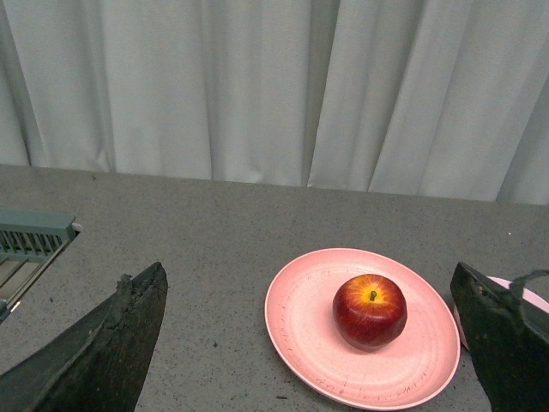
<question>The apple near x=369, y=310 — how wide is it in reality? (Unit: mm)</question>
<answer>79 mm</answer>
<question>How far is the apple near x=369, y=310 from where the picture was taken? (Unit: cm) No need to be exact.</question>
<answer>36 cm</answer>
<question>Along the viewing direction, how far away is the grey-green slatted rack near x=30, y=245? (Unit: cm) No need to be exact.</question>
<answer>60 cm</answer>
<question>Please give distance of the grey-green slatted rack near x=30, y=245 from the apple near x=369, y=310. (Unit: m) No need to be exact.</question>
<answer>0.58 m</answer>
